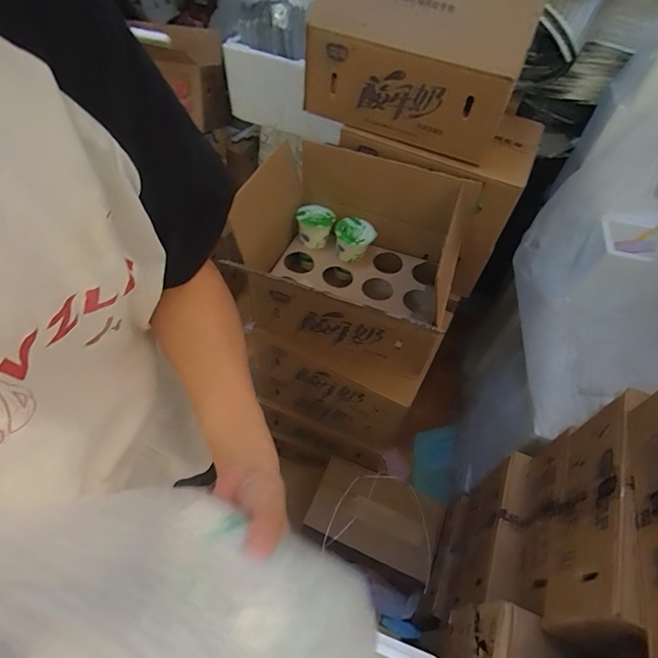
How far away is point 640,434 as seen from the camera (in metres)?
0.495

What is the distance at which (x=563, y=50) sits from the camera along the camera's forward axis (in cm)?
88.2

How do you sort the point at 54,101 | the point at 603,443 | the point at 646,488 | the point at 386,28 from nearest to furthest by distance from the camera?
the point at 54,101, the point at 646,488, the point at 603,443, the point at 386,28

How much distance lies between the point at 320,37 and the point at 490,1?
11.12 inches

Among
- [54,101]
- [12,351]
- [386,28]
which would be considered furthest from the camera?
[386,28]

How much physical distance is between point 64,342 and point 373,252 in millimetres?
785

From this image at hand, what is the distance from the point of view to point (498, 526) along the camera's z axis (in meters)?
0.754

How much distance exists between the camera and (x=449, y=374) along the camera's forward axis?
1570 millimetres

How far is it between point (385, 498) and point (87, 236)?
1.065 m

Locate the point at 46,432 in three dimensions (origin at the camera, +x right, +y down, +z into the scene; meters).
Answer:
(-0.175, 0.064, 0.263)

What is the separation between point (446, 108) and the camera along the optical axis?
2.470 feet

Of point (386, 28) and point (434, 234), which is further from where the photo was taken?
point (434, 234)

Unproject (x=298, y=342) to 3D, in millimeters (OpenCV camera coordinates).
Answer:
(-66, 29, 909)

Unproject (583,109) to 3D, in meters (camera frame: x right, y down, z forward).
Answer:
(0.669, -0.578, 1.119)

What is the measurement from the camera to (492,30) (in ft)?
2.383

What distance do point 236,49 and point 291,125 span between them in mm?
225

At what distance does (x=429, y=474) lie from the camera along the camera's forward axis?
4.704 ft

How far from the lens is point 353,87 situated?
784 mm

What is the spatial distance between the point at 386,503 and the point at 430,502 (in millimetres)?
116

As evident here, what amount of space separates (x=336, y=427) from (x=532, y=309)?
0.549 m

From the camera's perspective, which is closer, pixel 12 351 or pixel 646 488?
pixel 12 351

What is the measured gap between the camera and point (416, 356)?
2.738ft

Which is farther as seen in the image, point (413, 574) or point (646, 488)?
point (413, 574)
